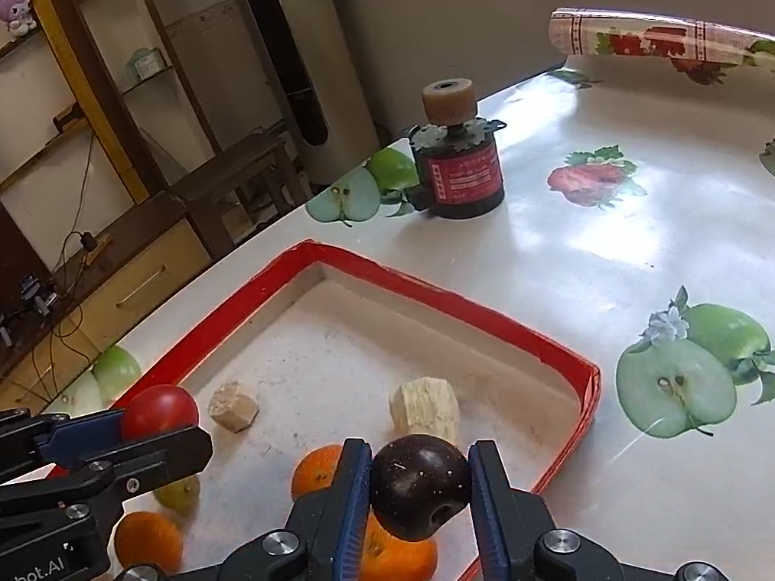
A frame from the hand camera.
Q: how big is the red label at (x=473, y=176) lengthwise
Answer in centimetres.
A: 4.7cm
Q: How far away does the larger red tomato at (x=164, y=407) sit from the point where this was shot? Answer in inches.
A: 6.3in
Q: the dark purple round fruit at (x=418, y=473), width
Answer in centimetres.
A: 2.7cm
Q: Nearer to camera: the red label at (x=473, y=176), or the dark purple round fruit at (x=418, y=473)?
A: the dark purple round fruit
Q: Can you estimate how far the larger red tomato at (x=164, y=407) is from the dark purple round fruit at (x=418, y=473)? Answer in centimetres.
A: 10.8cm
